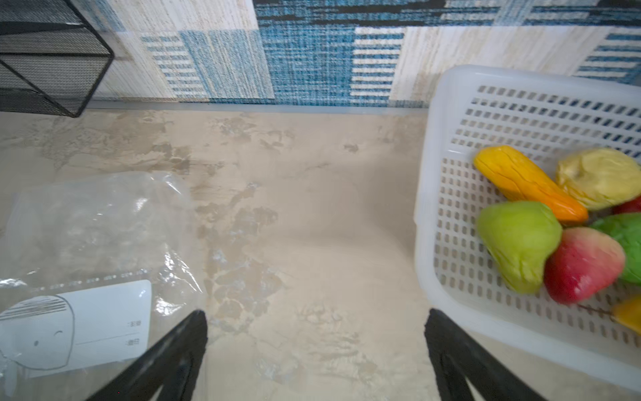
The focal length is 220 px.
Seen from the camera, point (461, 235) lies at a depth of 275 millimetres.
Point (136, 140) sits 389 millimetres from the camera.
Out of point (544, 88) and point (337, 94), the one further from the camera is point (337, 94).
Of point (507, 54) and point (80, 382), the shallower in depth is point (80, 382).
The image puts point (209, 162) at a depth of 357 millimetres.
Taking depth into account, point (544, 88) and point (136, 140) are 581 millimetres apart.
